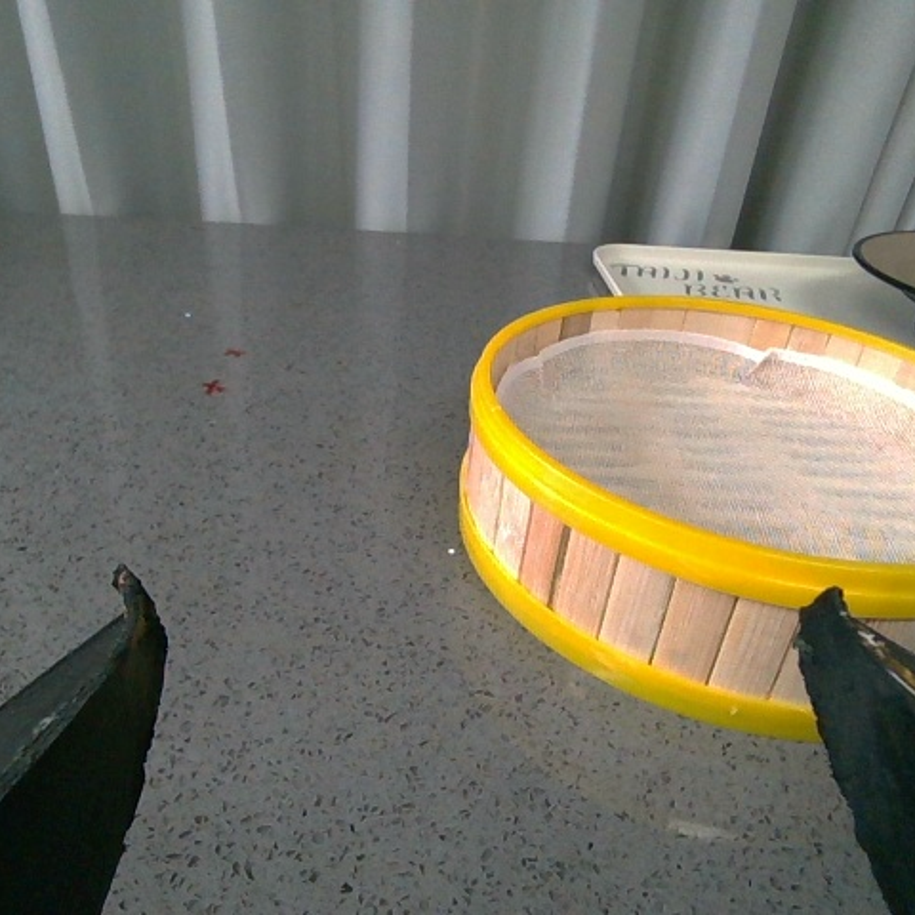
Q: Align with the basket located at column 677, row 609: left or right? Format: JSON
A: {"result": "right"}
